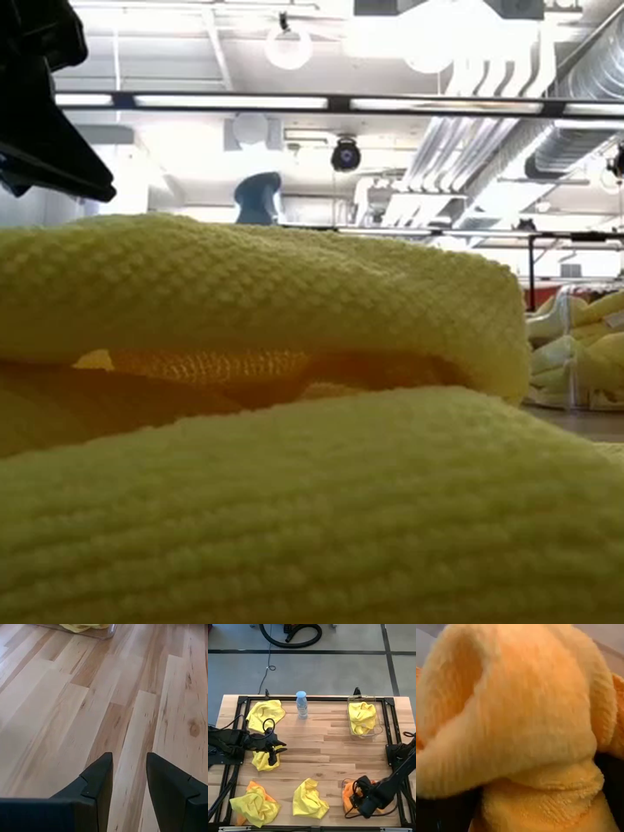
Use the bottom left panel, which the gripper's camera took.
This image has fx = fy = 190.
Tell me: the spot at pixel 145,819 or the spot at pixel 81,757, which is nearer the camera?
Answer:
the spot at pixel 145,819
Is it more than 30 centimetres from the camera to the spot at pixel 167,693? True or false?
Answer:
true
Checking: how far is the spot at pixel 74,790 from my camera right now? Spell it out.
Answer:
six centimetres
Could you tell me how far apart the spot at pixel 74,790 and the spot at pixel 6,654 really are? Spell it out.
Answer:
forty-one centimetres
The spot at pixel 164,775 or the spot at pixel 53,792: which one is nearer the camera?
Answer:
the spot at pixel 164,775
Are the camera and the spot at pixel 6,654 separated by more than 80 centimetres? True or false?
Answer:
false
So how far is the spot at pixel 167,693 from the spot at pixel 145,819? Spell it out.
Answer:
twenty-three centimetres
